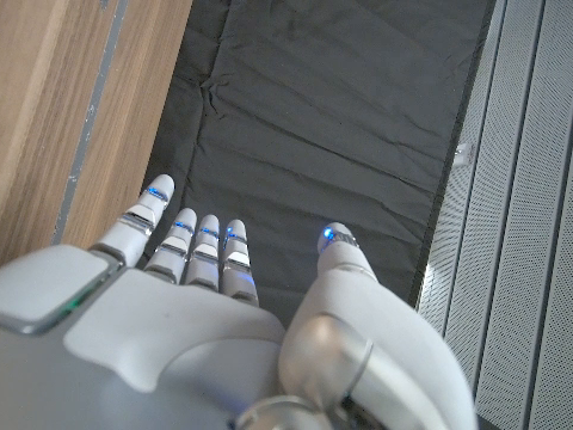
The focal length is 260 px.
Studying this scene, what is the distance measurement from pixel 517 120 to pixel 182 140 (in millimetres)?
1664

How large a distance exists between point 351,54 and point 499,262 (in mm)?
1191

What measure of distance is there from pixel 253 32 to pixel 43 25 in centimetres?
61.5

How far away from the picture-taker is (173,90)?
57.0 cm

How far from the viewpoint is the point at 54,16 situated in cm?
15.4

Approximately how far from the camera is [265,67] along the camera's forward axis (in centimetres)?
68.6

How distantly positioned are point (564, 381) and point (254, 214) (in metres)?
1.283

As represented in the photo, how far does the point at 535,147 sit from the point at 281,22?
4.419 ft

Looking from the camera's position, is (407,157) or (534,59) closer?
(407,157)

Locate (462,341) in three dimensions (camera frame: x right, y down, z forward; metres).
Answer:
(0.861, 0.583, 1.439)

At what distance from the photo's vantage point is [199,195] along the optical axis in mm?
606

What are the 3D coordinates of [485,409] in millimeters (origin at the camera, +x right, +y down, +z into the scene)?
(857, 789, 1275)

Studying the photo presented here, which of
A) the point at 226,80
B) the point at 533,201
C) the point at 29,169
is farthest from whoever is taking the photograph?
the point at 533,201

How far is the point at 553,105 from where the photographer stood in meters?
1.374

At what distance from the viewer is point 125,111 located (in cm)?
30.8

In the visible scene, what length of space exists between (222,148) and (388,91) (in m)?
0.532

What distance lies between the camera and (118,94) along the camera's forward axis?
0.913ft

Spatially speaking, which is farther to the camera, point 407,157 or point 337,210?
point 407,157

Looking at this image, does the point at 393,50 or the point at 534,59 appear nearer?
the point at 393,50

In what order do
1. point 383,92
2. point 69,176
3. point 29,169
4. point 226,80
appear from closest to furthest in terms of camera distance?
1. point 29,169
2. point 69,176
3. point 226,80
4. point 383,92

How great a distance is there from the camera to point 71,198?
226mm

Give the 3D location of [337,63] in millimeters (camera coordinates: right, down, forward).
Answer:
(135, -391, 779)

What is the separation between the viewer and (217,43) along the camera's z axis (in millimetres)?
627
